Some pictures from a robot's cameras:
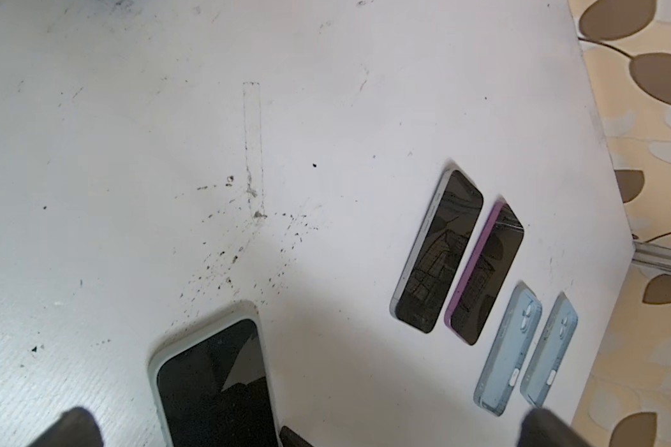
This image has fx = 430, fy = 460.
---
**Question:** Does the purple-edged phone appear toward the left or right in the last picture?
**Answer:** right

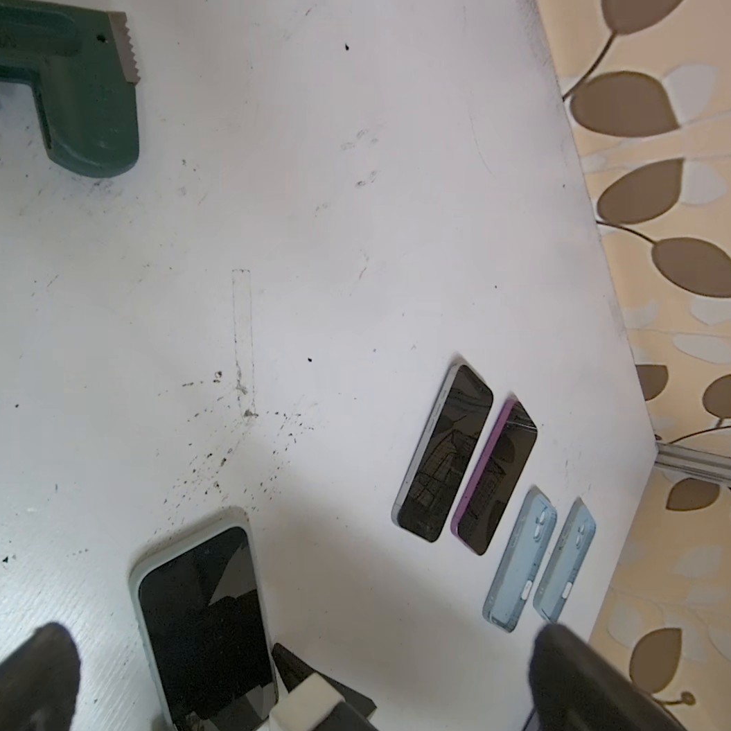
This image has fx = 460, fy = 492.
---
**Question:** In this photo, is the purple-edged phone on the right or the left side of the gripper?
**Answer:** right

